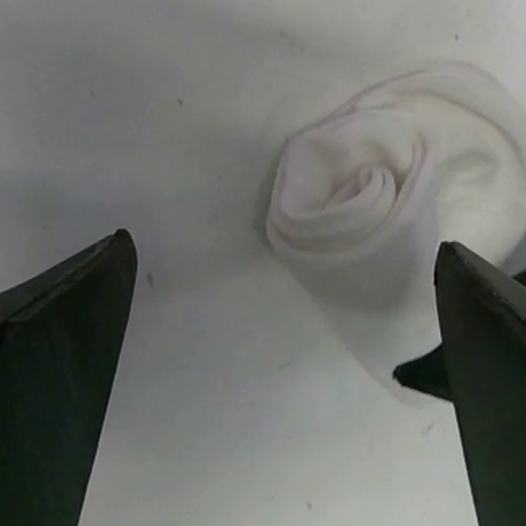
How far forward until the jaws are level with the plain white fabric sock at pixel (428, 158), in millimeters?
46 millimeters.
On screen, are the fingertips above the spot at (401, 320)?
Yes.
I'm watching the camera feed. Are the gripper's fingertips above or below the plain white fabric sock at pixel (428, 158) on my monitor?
Below.
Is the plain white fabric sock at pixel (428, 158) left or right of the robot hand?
Right.
